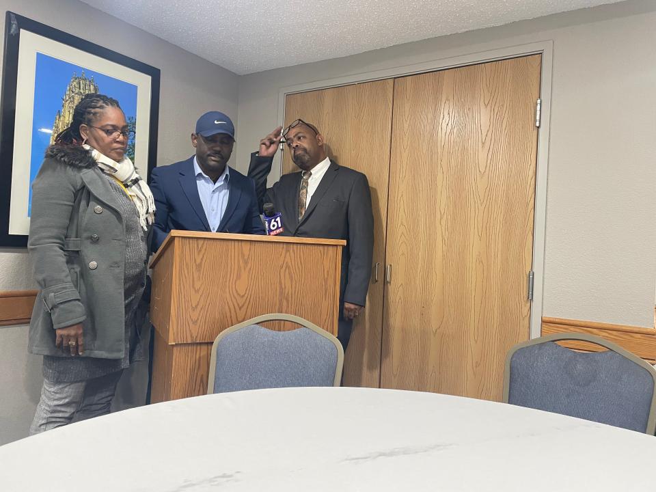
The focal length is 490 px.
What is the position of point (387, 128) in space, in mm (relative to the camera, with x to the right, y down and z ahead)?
(373, -735, 3064)

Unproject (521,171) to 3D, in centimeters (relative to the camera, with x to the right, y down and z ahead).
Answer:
(104, -40, 265)

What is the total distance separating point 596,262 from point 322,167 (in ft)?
5.23

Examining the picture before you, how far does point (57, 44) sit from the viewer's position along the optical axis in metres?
2.51

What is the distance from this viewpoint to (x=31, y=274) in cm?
244

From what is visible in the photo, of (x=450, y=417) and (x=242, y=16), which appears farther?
(x=242, y=16)

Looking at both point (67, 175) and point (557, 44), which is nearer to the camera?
point (67, 175)

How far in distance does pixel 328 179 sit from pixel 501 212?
101 centimetres

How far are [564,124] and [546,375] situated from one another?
4.87 ft

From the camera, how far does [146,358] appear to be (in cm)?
296

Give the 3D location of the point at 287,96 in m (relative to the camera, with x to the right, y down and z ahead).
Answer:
(-0.29, -1.06, 3.47)

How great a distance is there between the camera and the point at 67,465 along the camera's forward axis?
798mm

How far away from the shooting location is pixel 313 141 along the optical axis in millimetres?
3041

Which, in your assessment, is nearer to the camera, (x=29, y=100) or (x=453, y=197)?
(x=29, y=100)

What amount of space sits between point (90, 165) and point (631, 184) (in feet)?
8.13

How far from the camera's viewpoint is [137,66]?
292 centimetres

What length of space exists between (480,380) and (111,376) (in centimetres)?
190

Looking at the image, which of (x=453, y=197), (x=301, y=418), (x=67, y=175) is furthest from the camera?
(x=453, y=197)

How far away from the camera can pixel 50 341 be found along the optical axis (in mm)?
2000

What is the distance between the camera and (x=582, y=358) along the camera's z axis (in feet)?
5.25

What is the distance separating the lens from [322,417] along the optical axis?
108 centimetres

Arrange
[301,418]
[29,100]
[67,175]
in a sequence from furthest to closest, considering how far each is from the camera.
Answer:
[29,100] > [67,175] > [301,418]

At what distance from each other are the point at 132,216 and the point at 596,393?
1938mm
